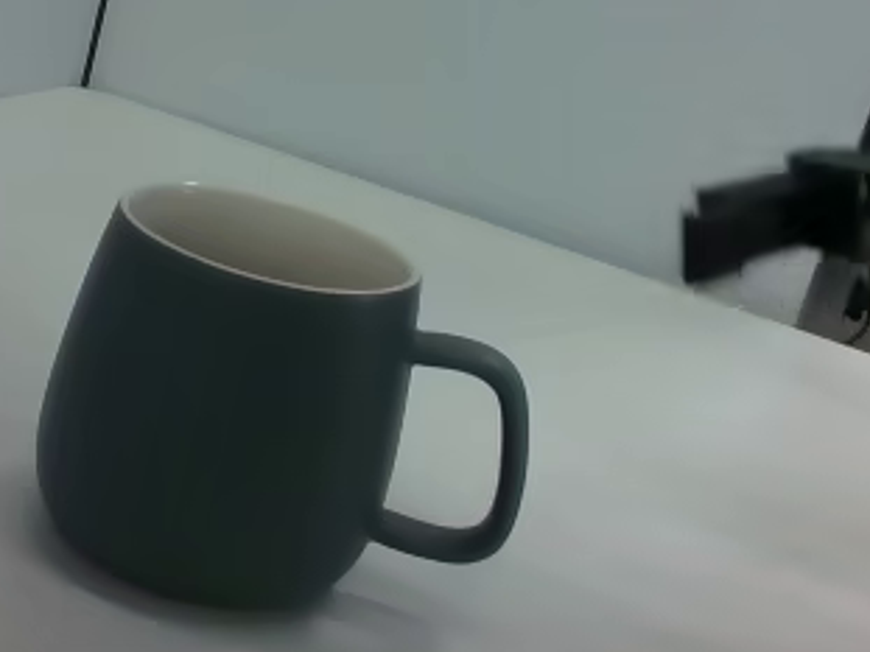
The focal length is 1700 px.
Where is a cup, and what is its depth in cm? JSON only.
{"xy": [241, 345], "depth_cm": 41.3}
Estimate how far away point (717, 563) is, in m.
0.532
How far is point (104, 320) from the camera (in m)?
0.430
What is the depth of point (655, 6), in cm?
87.6
